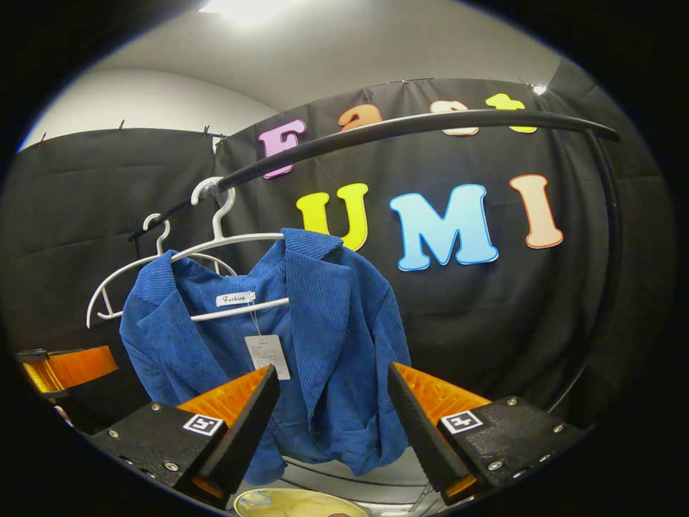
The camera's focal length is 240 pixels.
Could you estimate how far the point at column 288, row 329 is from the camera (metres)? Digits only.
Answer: 0.313
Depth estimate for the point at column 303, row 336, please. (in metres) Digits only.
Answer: 0.279
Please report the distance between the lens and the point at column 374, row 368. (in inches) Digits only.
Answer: 13.0
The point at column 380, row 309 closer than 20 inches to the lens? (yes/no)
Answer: yes
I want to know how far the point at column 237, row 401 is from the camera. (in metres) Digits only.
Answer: 0.091
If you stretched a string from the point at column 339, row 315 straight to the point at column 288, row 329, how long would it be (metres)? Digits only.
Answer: 0.091
